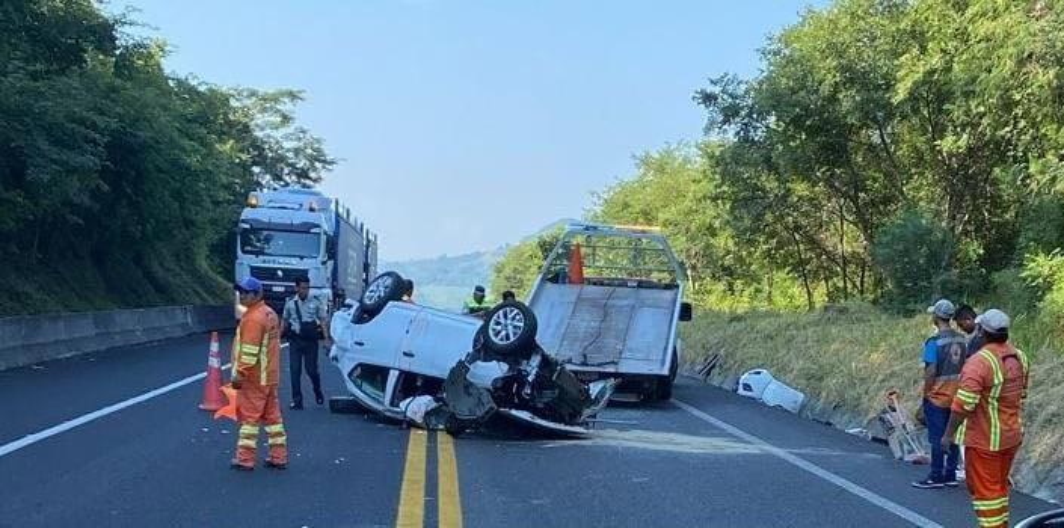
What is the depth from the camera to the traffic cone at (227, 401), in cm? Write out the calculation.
Edge pixels: (230, 384), (227, 419)
Actual size across the line of sight ≈ 29.9 cm
Apparent size = sqrt((230 - 227)^2 + (419 - 384)^2) = 35 px
Focal length ≈ 1250 px
Depth = focal length * actual size / apparent size = 1250 * 29.9 / 35 = 1067.9 cm
